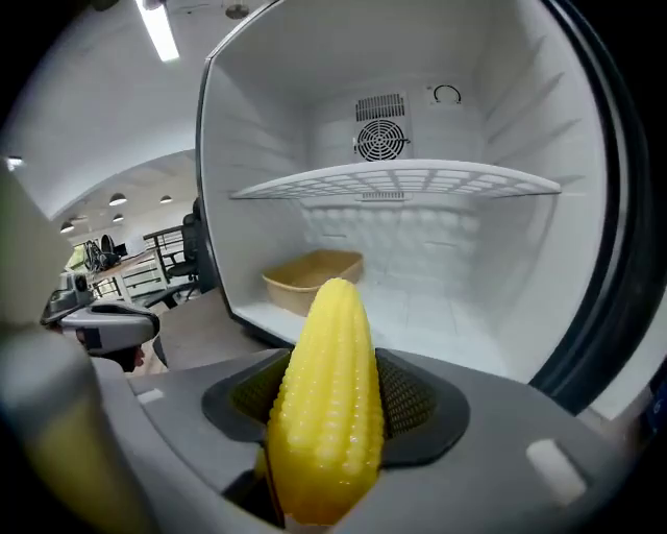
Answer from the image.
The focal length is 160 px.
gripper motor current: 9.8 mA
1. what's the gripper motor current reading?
The gripper motor current reads 9.8 mA.
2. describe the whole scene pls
A gripper is holding a yellow ear of corn in front of an open white fridge compartment. Inside are a white slatted shelf, a tan bin on the floor and a round vent on the back wall. Off to the left is an office-like room with chairs and ceiling lights.
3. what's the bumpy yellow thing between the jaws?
An ear of corn, maybe a toy
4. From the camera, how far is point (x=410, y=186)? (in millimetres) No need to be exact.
178 mm
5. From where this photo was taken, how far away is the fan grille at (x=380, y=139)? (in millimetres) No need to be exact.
225 mm
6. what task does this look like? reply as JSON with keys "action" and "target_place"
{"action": "moving a held item, likely putting it away", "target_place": "probably inside the open compartment"}
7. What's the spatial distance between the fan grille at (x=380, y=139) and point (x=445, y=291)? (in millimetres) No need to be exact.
291 mm
